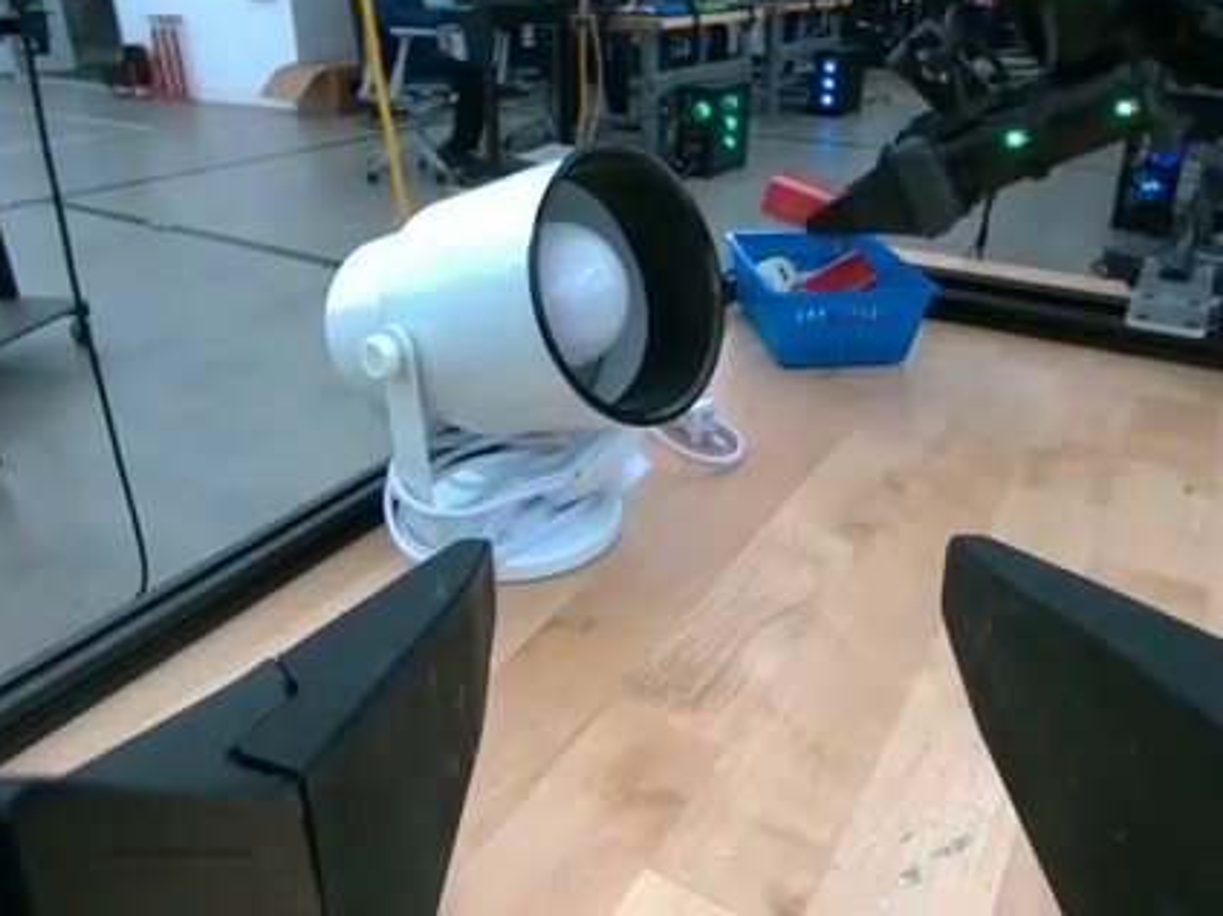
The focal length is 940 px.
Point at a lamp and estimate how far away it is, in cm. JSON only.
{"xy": [527, 310], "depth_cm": 32.0}
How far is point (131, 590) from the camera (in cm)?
175.1
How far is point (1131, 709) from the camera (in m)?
0.072
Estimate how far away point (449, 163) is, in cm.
467.1
